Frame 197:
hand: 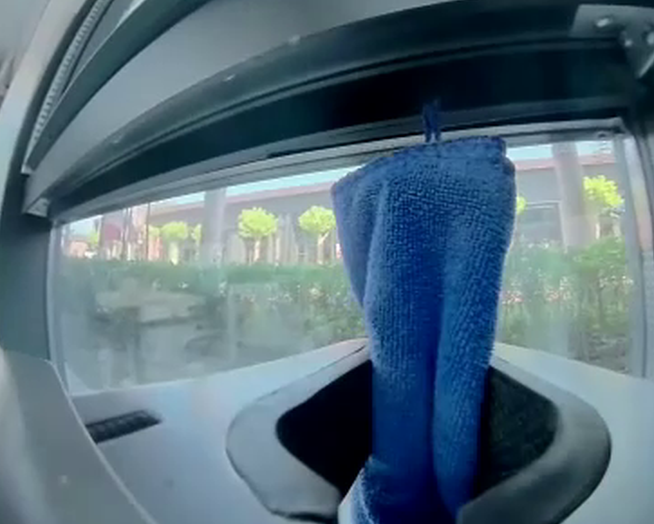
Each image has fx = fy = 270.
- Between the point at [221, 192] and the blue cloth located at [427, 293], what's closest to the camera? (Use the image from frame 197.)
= blue cloth located at [427, 293]
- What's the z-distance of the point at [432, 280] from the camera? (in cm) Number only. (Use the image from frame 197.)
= 7.4
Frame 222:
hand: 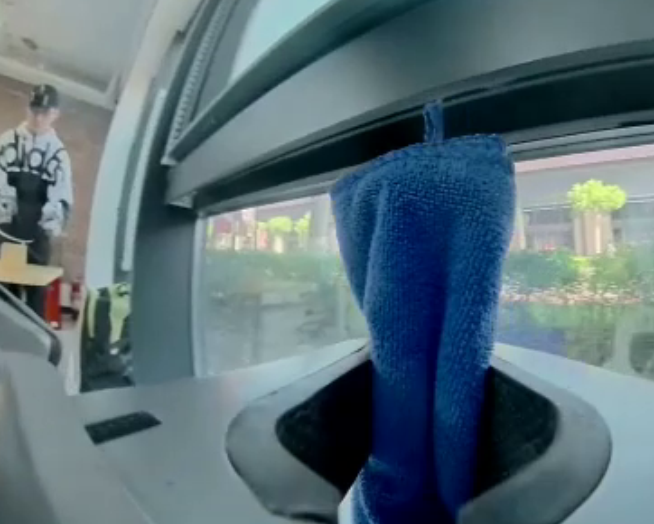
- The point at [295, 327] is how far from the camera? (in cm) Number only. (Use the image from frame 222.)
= 36.3
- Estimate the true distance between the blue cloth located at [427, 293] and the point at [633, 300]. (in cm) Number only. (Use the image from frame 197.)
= 12.8
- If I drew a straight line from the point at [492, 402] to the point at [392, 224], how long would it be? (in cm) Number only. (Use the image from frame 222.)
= 6.3
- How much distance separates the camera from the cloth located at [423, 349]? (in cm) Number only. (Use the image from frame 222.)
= 7.5
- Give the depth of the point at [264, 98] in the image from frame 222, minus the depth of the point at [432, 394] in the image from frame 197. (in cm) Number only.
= 15.3
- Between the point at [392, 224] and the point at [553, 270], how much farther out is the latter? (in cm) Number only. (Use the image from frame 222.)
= 6.4
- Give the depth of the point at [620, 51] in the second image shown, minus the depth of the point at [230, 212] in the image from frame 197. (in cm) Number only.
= -20.1
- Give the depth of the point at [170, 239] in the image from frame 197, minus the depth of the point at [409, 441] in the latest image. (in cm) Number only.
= 20.8
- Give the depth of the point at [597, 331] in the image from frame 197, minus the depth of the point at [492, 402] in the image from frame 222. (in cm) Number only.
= 3.0
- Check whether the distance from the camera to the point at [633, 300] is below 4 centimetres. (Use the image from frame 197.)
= no
